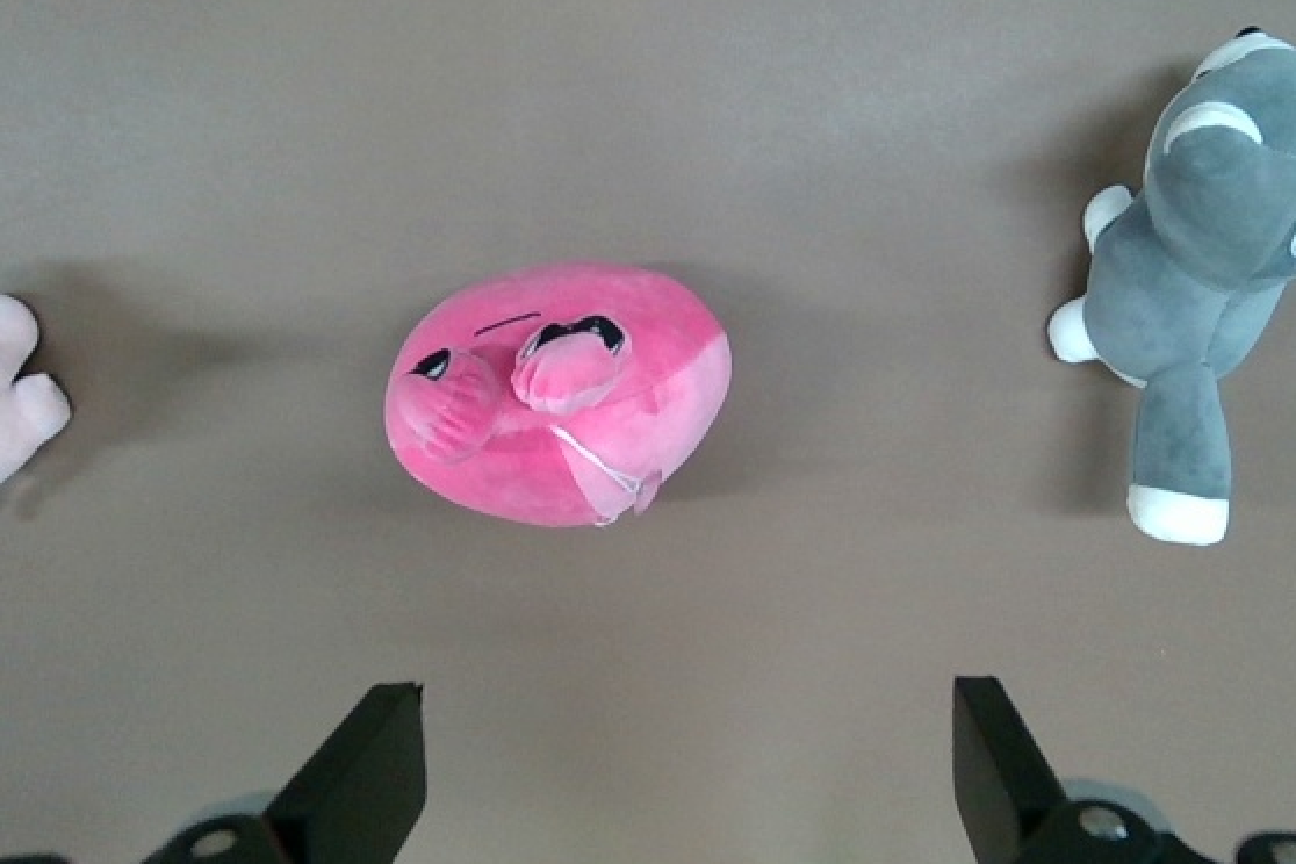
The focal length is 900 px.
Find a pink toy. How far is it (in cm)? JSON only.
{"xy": [558, 393], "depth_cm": 38.5}
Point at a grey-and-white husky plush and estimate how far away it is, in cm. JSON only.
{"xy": [1232, 249], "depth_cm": 44.2}
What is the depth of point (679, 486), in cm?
59.6
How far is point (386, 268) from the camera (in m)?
0.564
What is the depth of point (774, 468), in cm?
59.4
